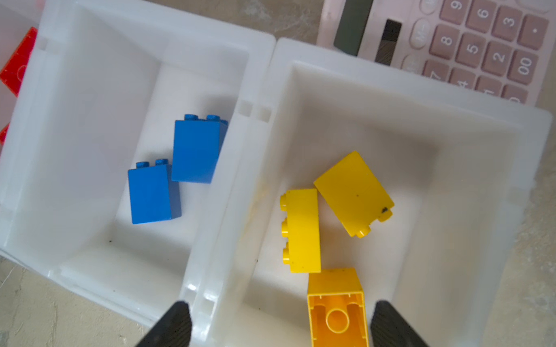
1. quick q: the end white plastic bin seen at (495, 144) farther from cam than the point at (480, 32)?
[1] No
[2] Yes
[1] No
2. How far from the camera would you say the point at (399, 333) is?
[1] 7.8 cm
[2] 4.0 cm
[1] 7.8 cm
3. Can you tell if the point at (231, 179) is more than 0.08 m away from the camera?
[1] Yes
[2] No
[1] Yes
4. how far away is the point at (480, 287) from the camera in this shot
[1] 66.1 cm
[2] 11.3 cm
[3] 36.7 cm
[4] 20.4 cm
[2] 11.3 cm
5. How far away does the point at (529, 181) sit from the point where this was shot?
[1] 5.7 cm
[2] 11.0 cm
[2] 11.0 cm
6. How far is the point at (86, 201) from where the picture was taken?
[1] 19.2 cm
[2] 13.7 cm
[1] 19.2 cm
